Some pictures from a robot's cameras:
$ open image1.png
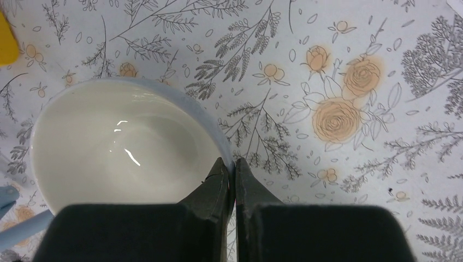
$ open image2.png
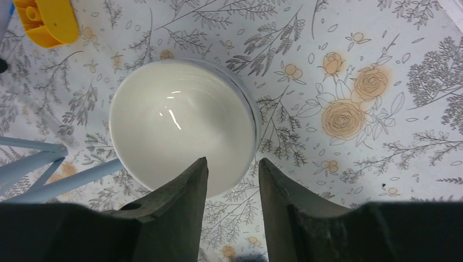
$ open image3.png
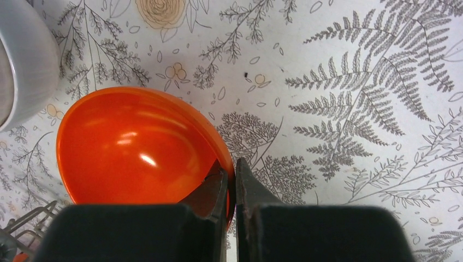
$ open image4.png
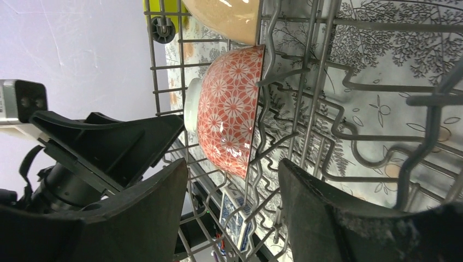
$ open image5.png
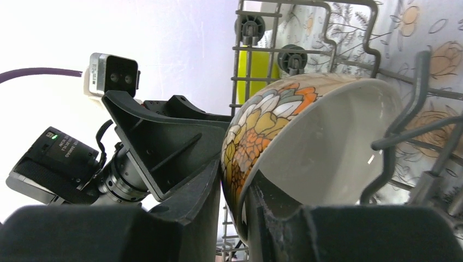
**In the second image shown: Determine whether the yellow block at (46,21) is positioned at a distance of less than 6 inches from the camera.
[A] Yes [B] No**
B

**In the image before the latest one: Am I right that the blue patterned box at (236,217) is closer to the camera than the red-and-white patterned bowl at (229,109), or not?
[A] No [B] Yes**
A

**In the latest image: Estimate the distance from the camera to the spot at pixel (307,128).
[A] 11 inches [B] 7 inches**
B

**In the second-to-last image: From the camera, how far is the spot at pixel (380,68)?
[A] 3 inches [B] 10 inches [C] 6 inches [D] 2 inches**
C

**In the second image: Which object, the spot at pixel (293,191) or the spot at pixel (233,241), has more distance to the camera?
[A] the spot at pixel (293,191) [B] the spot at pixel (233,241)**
B

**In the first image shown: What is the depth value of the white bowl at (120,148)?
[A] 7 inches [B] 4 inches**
A

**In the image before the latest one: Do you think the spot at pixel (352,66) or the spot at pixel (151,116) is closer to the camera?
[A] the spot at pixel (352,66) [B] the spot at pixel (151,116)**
A

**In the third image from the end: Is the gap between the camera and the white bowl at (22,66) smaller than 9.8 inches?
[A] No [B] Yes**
B

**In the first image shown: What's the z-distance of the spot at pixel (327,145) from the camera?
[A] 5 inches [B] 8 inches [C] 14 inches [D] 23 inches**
B

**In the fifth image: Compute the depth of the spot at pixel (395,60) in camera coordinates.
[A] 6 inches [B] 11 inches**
A

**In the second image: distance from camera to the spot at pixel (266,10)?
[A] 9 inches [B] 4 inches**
A

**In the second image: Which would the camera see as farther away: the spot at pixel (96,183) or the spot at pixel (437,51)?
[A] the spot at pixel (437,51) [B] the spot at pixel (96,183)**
B

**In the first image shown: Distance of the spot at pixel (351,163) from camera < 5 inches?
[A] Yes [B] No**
B

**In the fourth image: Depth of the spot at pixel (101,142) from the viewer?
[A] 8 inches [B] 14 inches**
A

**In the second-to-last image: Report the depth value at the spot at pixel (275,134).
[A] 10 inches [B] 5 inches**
A

